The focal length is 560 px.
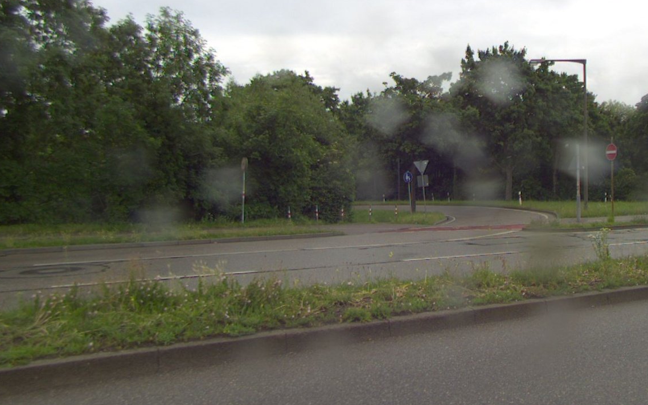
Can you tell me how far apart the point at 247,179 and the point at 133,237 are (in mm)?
9875

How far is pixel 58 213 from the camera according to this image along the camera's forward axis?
22.9m

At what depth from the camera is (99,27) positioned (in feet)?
67.2

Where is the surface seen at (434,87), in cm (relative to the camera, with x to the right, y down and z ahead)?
(825, -821, 4067)

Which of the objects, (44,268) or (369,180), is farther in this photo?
(369,180)

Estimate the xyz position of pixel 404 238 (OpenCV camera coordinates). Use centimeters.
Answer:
(216, 93, 1486)

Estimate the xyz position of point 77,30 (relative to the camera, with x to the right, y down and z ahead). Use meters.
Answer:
(-8.11, -5.52, 19.68)

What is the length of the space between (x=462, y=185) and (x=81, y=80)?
51.0 m

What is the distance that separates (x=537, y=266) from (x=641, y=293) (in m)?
1.36

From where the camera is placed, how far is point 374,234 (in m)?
16.5

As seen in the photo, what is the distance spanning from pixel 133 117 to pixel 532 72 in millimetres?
38819

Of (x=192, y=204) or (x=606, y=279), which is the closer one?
(x=606, y=279)

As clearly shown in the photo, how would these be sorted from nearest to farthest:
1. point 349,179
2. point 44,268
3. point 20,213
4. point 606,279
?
1. point 606,279
2. point 44,268
3. point 20,213
4. point 349,179

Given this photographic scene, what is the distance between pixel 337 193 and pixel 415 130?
11.2m

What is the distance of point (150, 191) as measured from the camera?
22.7 metres

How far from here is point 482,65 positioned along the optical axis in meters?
48.0

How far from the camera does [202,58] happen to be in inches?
868

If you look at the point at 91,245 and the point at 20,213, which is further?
the point at 20,213

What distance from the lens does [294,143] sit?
2766 centimetres

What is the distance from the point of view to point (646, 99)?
52124 mm

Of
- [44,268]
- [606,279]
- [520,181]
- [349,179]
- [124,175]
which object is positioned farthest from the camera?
[520,181]

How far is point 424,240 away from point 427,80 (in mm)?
28884

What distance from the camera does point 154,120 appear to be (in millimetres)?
21033
